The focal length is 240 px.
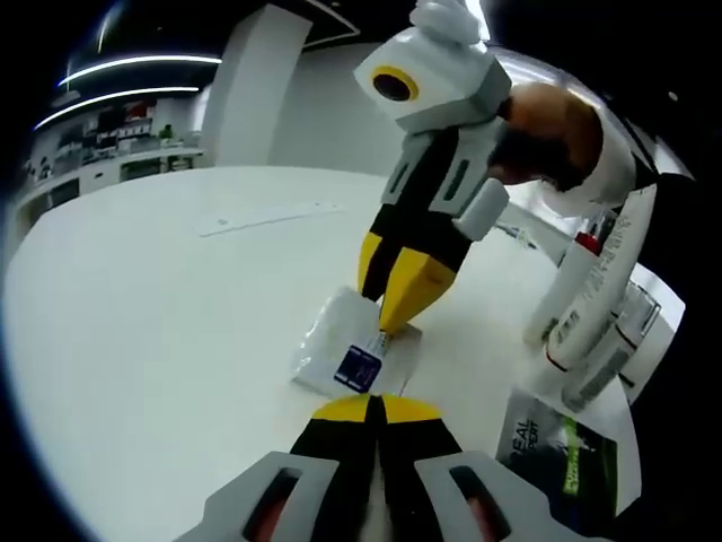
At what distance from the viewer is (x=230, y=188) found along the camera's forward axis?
0.42 m

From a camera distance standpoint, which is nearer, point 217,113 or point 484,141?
point 484,141

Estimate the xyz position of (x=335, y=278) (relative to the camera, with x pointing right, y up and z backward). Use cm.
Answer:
(-3.4, 0.7, -22.5)

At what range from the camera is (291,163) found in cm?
290.6

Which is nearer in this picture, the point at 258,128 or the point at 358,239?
the point at 358,239

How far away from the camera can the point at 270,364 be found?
0.408ft

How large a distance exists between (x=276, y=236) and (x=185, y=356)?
0.630ft

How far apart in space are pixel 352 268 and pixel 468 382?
0.524 ft

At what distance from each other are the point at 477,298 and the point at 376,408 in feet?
0.71

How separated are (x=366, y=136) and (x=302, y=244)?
8.685 ft

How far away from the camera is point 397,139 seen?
2.21 m

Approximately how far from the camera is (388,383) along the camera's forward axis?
5.23 inches

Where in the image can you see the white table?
(135,316)

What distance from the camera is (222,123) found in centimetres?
157.3

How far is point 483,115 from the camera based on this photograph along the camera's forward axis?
0.307 feet

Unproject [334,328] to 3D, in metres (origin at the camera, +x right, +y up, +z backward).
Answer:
(-0.021, -0.024, -0.133)

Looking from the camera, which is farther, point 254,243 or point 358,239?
point 358,239

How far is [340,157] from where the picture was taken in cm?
257.4
